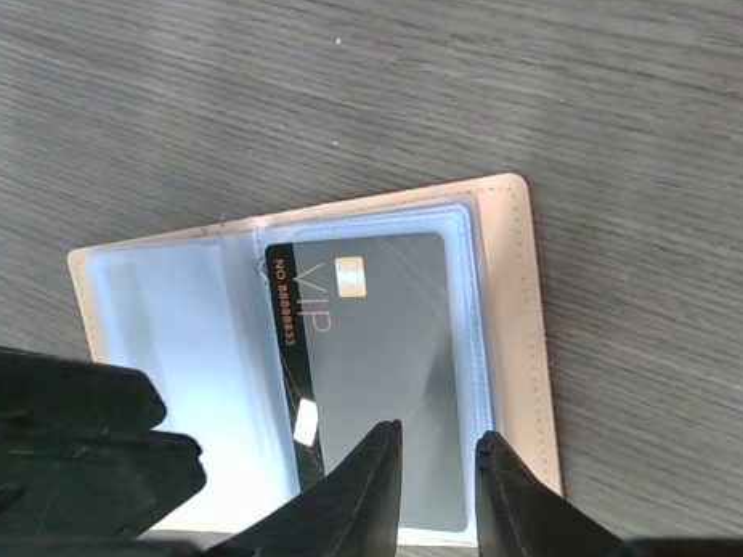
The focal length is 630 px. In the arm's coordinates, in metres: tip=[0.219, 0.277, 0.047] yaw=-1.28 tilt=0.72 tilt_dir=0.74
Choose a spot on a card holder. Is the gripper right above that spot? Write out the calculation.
Card holder: at (512, 336)
Where the gripper would land: (473, 409)
Gap right in the picture ≈ 0.009 m
Gap up in the picture ≈ 0.021 m
Picture right, in the arm's axes = (cos(yaw), sin(yaw)) = (cos(-1.28), sin(-1.28)) = (0.287, -0.958)
Picture up, in the arm's axes = (-sin(yaw), cos(yaw)) = (0.958, 0.287)
Move = gap right × picture right + gap up × picture up = 0.009 × (0.287, -0.958) + 0.021 × (0.958, 0.287) = (0.023, -0.003) m
Target = tip + move = (0.219, 0.277) + (0.023, -0.003) = (0.242, 0.274) m
Distance to move = √(0.023² + (-0.003)²) = 0.023 m
Lined up (within 0.02 m)? 0.023 ≥ 0.02, so no
